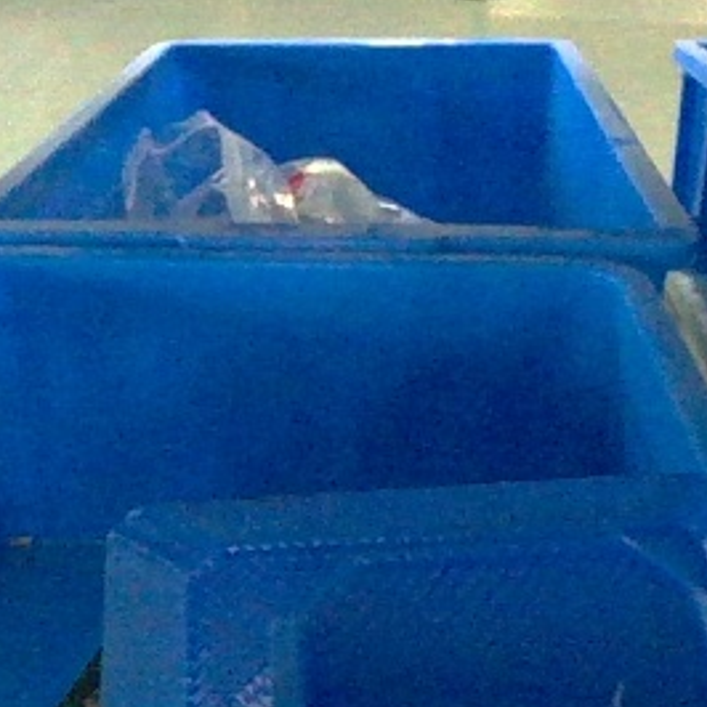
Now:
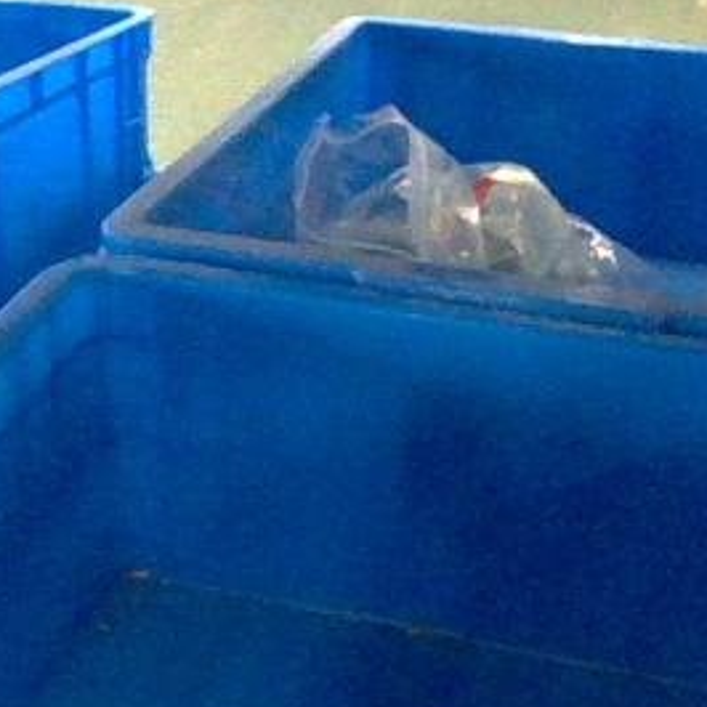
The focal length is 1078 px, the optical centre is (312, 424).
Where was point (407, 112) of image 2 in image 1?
[219, 117]
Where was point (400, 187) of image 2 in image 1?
[220, 184]
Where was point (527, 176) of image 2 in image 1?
[336, 167]
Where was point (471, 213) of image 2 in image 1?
[286, 200]
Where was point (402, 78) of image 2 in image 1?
[212, 91]
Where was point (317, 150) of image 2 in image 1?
[142, 160]
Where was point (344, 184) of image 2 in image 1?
[170, 190]
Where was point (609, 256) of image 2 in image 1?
[415, 228]
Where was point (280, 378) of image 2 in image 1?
[124, 337]
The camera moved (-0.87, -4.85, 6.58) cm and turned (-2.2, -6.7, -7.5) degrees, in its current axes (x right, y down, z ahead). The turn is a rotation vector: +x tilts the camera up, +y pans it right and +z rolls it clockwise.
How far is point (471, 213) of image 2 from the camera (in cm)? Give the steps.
In image 1: (286, 200)
Lens distortion: small
With the camera's turn undone = (286, 200) rotated by (2.2, 6.7, 7.5) degrees = (445, 162)
Shift in y = 162 - 213 = -51 px
Pixels from centre = 162 - 424 = -262 px
Depth = (focal length × move down - pixels from centre × move ahead) / shift = (1078 × (-4.85) - (-262) × 6.58) / (-51) = (-5228.3 - (-1723.96)) / (-51) = -3504.34 / (-51) = 68.7 cm
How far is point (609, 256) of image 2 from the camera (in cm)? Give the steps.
In image 1: (415, 228)
Lens distortion: small
With the camera's turn undone = (415, 228) rotated by (2.2, 6.7, 7.5) degrees = (574, 205)
Shift in y = 205 - 256 = -51 px
Pixels from centre = 205 - 424 = -219 px
Depth = (focal length × move down - pixels from centre × move ahead) / shift = (1078 × (-4.85) - (-219) × 6.58) / (-51) = (-5228.3 - (-1441.02)) / (-51) = -3787.28 / (-51) = 74.3 cm
